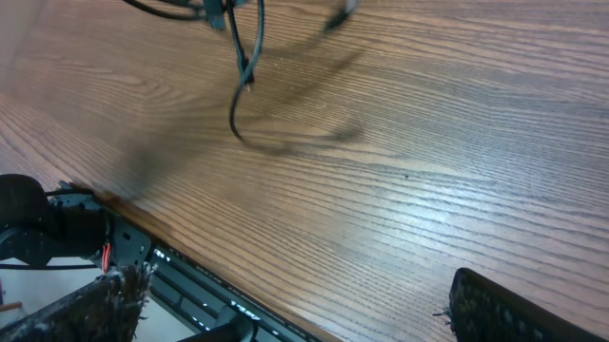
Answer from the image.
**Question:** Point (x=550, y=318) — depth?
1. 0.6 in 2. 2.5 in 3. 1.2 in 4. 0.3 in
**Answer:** 2

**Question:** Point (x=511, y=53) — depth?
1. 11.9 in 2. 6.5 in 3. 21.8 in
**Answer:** 1

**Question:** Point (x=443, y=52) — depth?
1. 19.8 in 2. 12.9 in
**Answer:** 2

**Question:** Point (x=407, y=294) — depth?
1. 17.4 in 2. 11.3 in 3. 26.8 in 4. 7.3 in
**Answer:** 2

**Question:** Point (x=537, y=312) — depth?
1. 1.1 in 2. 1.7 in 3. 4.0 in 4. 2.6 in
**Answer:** 4

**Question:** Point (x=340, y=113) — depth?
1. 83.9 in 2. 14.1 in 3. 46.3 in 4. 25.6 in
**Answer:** 2

